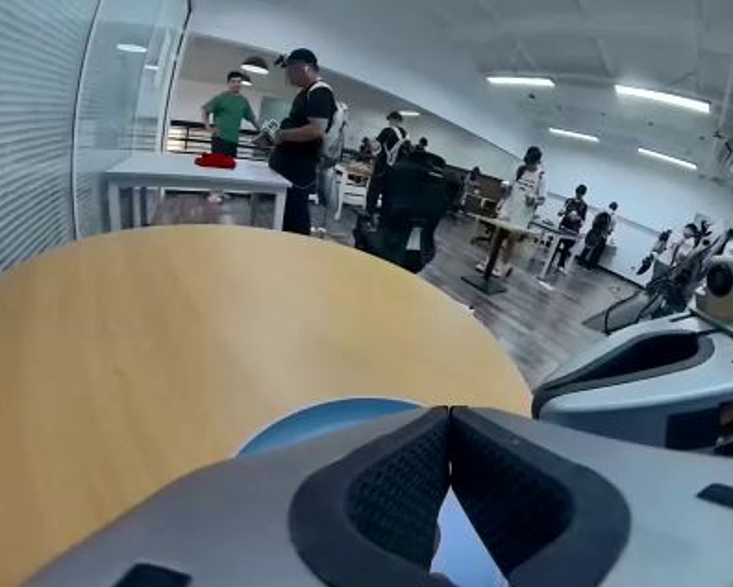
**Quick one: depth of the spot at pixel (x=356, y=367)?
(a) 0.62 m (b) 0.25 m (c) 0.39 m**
(c)

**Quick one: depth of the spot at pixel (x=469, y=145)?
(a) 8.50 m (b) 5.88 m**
(b)

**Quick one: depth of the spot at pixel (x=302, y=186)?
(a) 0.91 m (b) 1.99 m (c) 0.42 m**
(b)

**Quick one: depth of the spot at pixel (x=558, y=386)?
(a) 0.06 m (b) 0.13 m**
(b)

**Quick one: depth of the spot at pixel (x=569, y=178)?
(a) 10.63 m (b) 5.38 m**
(b)

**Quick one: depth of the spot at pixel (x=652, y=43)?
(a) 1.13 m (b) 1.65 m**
(b)

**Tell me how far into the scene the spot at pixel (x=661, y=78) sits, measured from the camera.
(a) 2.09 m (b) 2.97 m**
(a)

